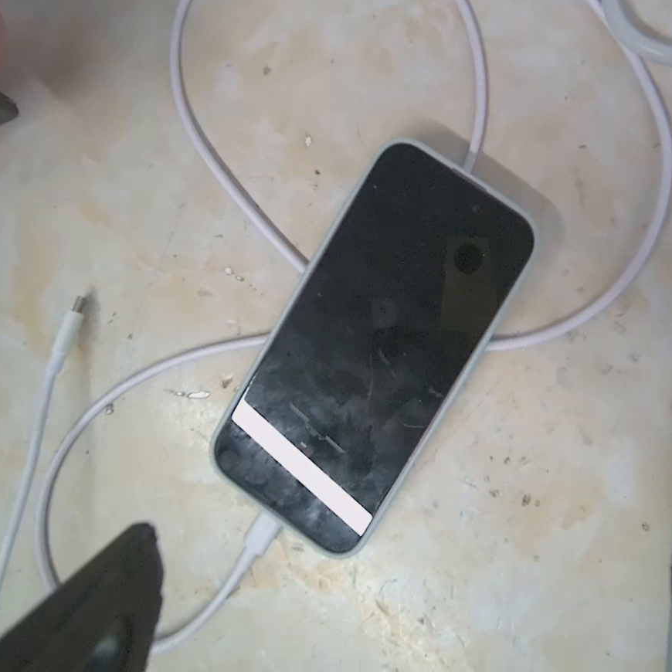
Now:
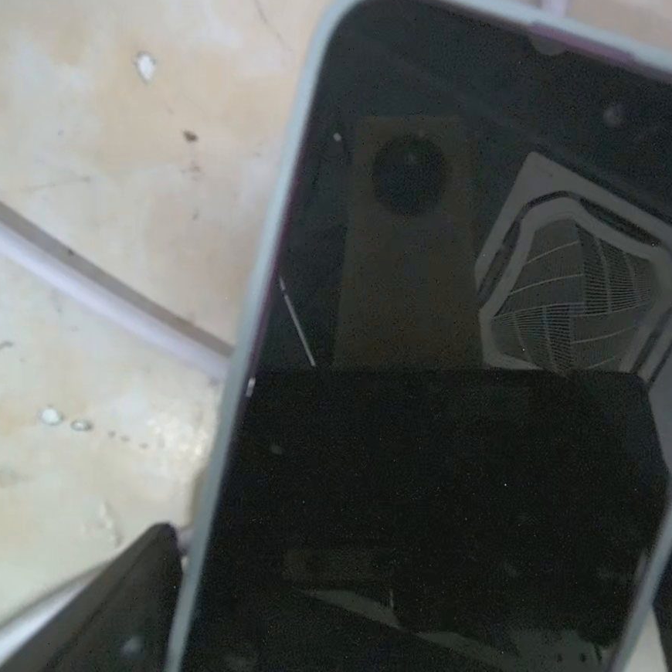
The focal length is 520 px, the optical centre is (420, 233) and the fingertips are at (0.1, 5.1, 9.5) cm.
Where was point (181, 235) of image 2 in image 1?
[302, 210]
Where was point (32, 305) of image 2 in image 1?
[236, 222]
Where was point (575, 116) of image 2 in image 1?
[461, 204]
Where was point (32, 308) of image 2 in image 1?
[235, 223]
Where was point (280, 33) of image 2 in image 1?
[363, 141]
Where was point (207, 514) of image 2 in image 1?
[279, 325]
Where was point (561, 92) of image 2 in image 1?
[458, 194]
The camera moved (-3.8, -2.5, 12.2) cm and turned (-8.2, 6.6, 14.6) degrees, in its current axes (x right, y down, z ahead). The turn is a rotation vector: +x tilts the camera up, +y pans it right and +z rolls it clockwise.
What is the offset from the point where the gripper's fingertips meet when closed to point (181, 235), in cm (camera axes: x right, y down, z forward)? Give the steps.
Match in image 1: (302, 210)
Lens distortion: small
With the camera's turn undone = (302, 210) rotated by (8.2, -6.6, -14.6) degrees = (224, 173)
Disparity in y = 173 - 235 = -62 px
Pixels from centre = 173 - 233 = -60 px
Depth = (focal length × move down - pixels from centre × move ahead) / disparity = (520 × (-2.5) - (-60) × 12.2) / (-62) = (-1300 - (-732)) / (-62) = -568 / (-62) = 9.2 cm
Right of the camera = (x - centre x) × depth / focal length = (181 - 420) × 9.2 / 520 = -4.2 cm
Down from the camera = (y - centre y) × depth / focal length = (235 - 233) × 9.2 / 520 = 0.0 cm
Offset = (right, down, depth) - fingertips = (-4.2, 0.0, 9.2) - (0.1, 5.1, 9.5) = (-4.3, -5.1, -0.3) cm
Would closing now pinch that exact spot? no
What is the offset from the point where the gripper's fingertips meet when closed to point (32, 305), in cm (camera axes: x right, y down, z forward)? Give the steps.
Match in image 1: (236, 222)
Lens distortion: small
With the camera's turn undone = (236, 222) rotated by (8.2, -6.6, -14.6) degrees = (158, 203)
Disparity in x = 158 - 32 = 126 px
Pixels from centre = 158 - 420 = -262 px
Depth = (focal length × move right - pixels from centre × move ahead) / disparity = (520 × (-3.8) - (-262) × 12.2) / 126 = (-1976 - (-3196.4)) / 126 = 1220.4 / 126 = 9.7 cm
Right of the camera = (x - centre x) × depth / focal length = (32 - 420) × 9.7 / 520 = -7.2 cm
Down from the camera = (y - centre y) × depth / focal length = (305 - 233) × 9.7 / 520 = 1.3 cm
Offset = (right, down, depth) - fingertips = (-7.2, 1.3, 9.7) - (0.1, 5.1, 9.5) = (-7.3, -3.8, 0.2) cm
Would closing now pinch that exact spot? no
